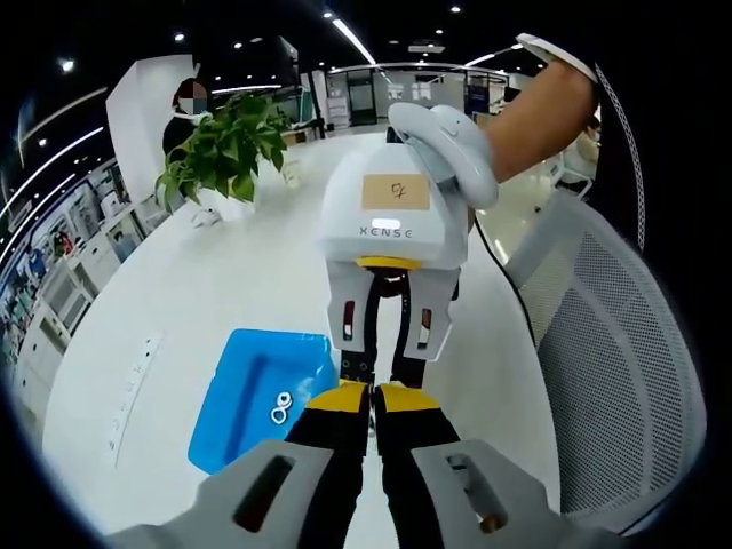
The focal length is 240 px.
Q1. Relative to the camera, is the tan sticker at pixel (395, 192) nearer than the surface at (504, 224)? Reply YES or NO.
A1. YES.

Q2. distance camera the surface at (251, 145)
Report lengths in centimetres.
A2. About 46 cm.

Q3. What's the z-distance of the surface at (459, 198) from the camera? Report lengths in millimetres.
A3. About 105 mm.

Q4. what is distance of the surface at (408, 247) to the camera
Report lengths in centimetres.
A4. About 9 cm.

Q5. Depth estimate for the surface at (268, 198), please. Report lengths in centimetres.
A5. About 68 cm.

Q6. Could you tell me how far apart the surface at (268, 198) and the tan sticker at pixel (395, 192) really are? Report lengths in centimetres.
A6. About 71 cm.

